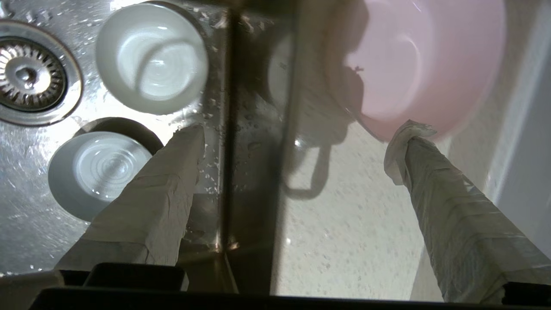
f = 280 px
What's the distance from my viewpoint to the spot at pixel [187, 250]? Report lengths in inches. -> 17.7
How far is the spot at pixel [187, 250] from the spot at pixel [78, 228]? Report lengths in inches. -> 6.2
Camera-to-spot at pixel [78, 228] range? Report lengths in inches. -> 15.4
